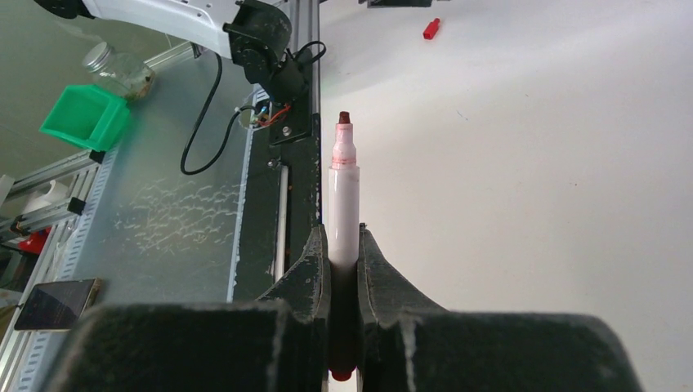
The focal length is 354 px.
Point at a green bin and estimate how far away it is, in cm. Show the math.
Pixel: (86, 114)
Opposite edges: (74, 145), (103, 89)
Span in the image = sqrt((103 - 74)^2 + (145 - 89)^2) = 63 px
Actual span ≈ 13.1 cm
Depth = focal length * actual span / span in the image = 354 * 13.1 / 63 = 73.6 cm
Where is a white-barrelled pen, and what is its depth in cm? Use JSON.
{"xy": [343, 191], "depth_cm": 9.2}
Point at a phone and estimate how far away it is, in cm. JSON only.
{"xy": [53, 302], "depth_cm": 54.9}
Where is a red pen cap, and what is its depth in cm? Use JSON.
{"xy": [431, 29], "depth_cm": 51.6}
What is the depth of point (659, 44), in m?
0.377
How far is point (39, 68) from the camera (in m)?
0.883
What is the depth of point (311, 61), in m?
0.593
